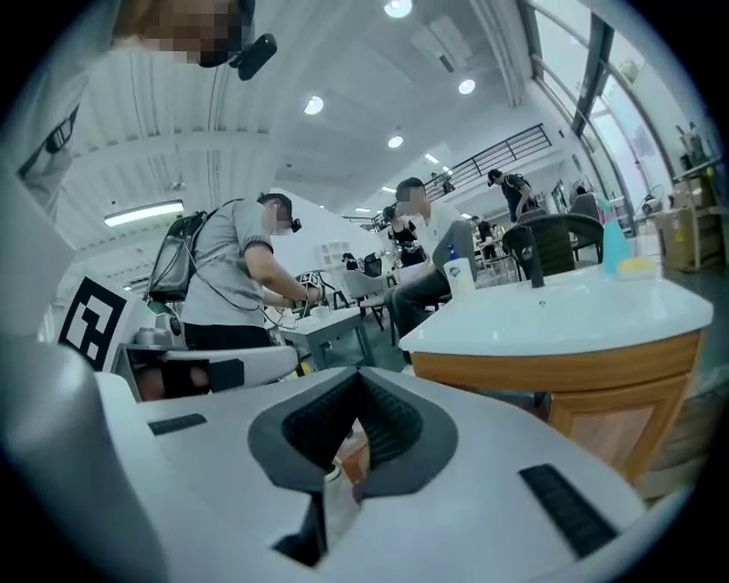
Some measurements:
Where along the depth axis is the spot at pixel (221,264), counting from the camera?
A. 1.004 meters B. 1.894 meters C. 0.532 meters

C

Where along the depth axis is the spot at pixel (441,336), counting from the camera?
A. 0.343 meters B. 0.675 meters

A

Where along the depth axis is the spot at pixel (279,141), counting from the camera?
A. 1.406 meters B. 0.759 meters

A

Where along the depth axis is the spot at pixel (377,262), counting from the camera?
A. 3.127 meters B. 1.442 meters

A

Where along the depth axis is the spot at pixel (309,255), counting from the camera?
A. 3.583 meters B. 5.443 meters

A

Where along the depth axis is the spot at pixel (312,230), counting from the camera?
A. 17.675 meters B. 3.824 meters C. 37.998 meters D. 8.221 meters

B

